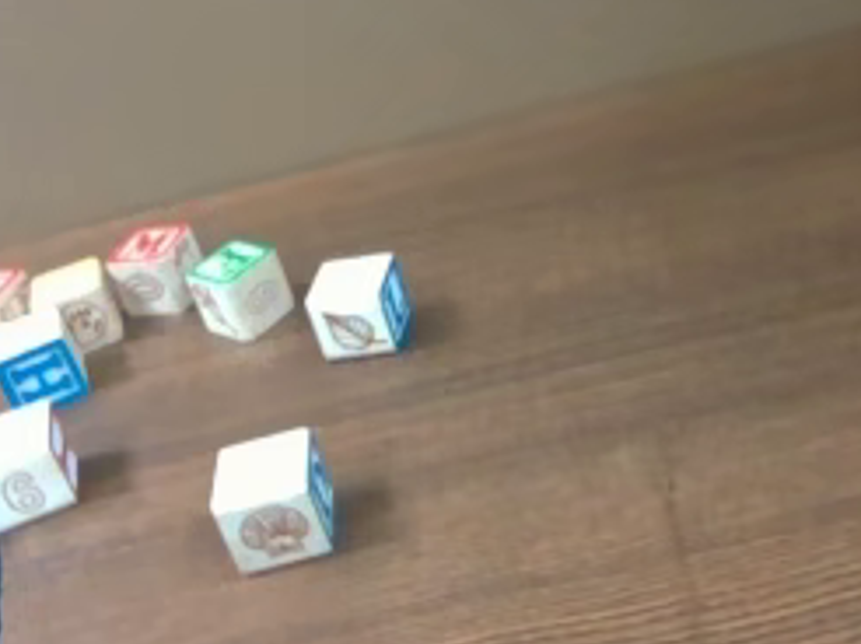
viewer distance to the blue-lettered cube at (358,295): 44 cm
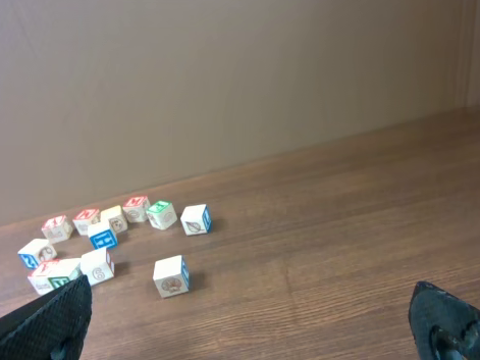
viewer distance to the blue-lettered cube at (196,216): 44 cm
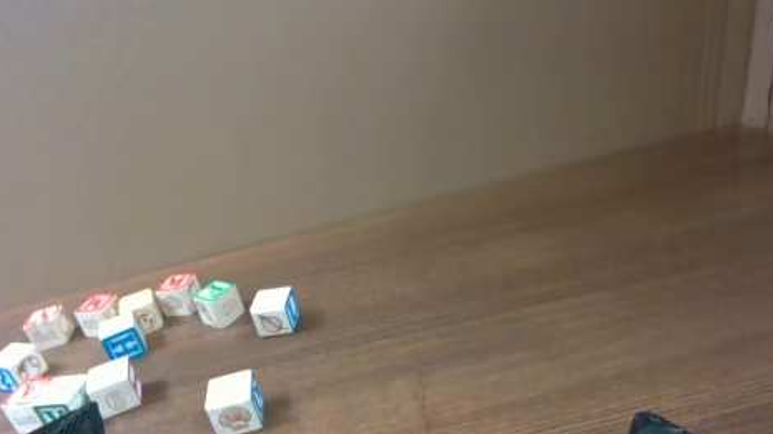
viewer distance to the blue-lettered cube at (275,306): 44 cm
